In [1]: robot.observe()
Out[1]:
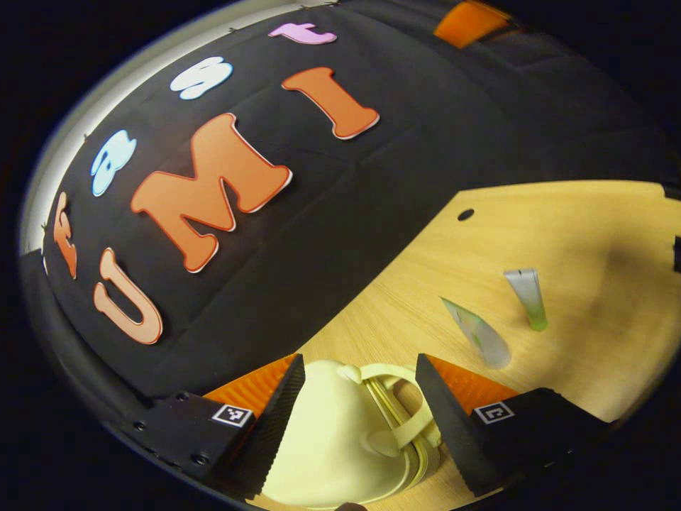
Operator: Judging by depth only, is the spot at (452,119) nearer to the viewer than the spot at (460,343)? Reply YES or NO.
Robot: NO
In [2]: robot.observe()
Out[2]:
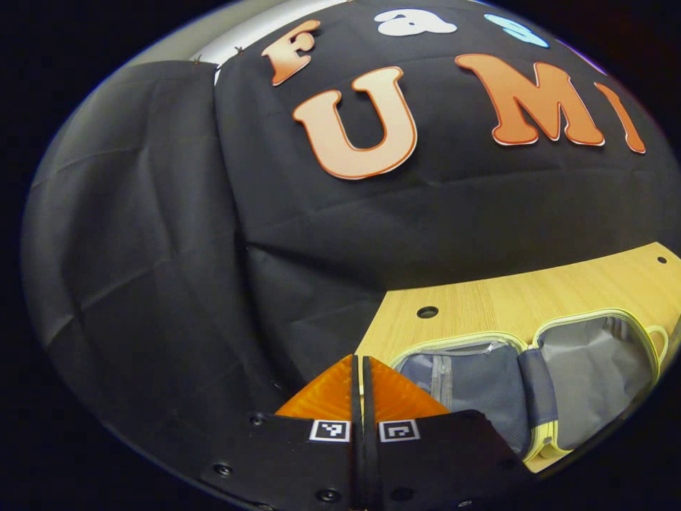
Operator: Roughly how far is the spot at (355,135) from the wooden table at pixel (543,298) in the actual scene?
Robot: Best guess: 0.664 meters.
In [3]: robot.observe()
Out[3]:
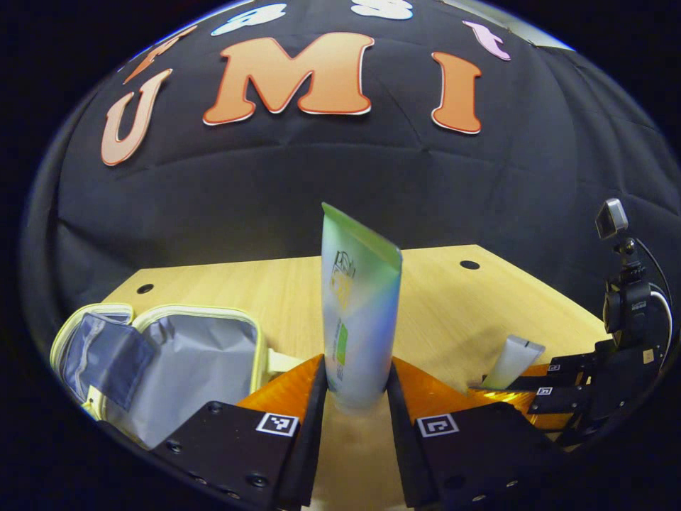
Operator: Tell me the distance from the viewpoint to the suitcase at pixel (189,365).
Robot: Roughly 0.239 meters.
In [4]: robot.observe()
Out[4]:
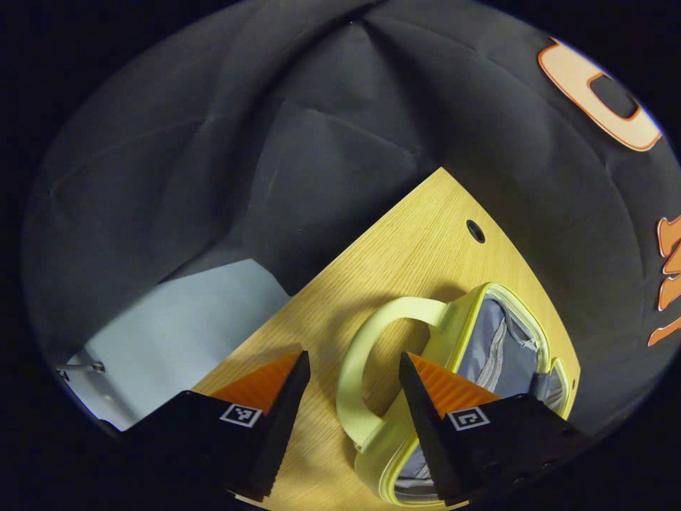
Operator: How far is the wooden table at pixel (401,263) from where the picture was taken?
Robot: 0.236 meters.
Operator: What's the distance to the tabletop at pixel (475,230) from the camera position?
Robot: That's 0.362 meters.
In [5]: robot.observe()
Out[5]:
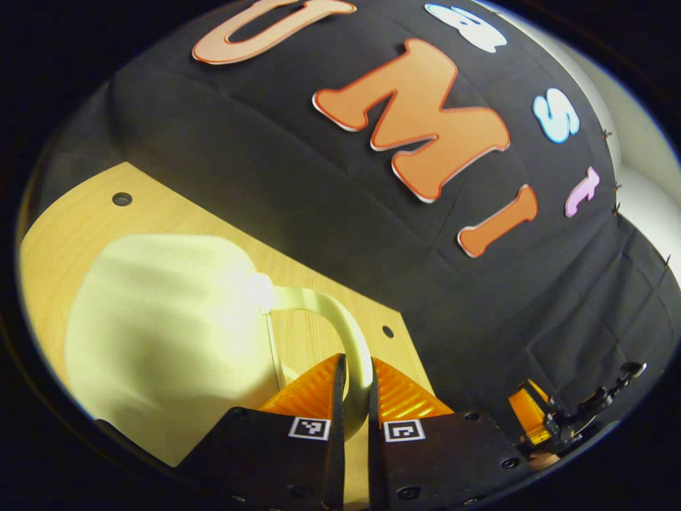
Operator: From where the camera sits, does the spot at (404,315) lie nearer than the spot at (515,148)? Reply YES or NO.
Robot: NO
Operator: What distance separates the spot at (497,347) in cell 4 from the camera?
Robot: I'd estimate 0.174 meters.
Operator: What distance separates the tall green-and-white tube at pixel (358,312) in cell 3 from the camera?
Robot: Roughly 0.086 meters from the viewpoint.
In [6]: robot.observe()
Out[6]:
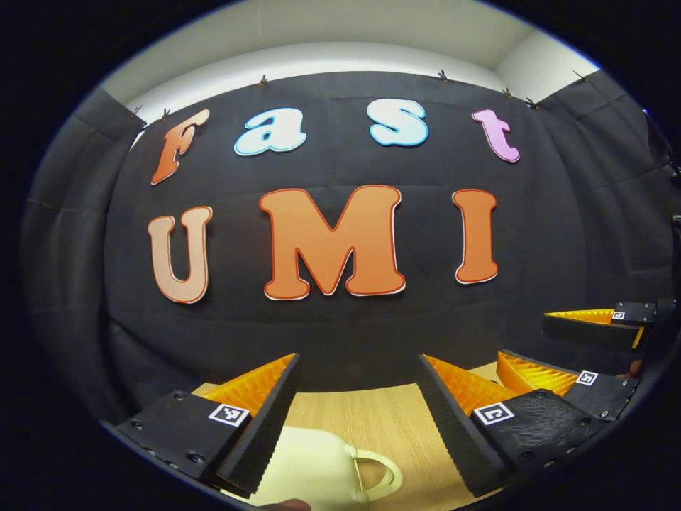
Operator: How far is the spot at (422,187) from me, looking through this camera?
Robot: Estimated at 0.556 meters.
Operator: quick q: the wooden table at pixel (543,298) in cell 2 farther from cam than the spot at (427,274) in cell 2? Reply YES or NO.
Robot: NO
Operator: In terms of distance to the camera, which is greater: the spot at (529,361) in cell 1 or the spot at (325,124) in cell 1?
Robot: The spot at (325,124) in cell 1 lies farther out.
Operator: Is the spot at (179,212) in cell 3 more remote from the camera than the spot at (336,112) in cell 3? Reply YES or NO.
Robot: YES
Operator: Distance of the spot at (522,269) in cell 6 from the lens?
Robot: 0.542 meters, roughly.
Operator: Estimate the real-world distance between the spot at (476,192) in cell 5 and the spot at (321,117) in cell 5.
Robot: Close to 0.409 meters.
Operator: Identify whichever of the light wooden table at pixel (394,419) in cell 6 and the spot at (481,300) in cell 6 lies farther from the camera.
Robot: Looks like the spot at (481,300) in cell 6.
